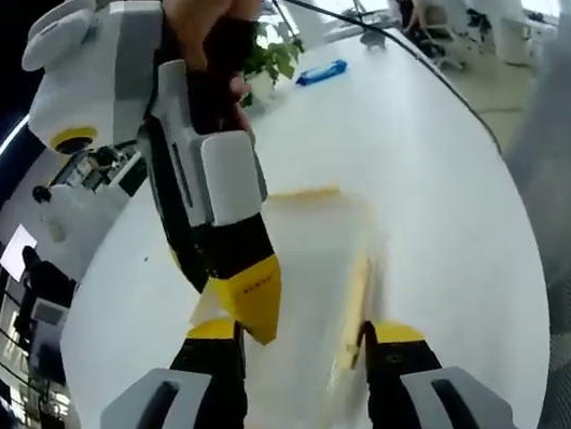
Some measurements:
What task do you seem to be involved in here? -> Handling something flat and pale on a table
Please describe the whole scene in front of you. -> I'm looking over a white table in a bright office, with my yellow-tipped jaws at the bottom of the view. Another white and black device with a yellow tip reaches in from the upper left, over a pale rectangular item with tan edges. Farther back are a green plant and a blue object, with an office chair beyond the table.
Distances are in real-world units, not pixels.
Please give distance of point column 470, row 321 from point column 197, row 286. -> 8.2 inches
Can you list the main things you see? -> White table, yellow-tipped grippers, pale rectangular item, blue object, green plant, office chair
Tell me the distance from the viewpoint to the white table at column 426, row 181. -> 8.6 inches
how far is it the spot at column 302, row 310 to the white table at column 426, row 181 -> 7.4 inches
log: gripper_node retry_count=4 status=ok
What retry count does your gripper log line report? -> The log line reports a retry count of 4.
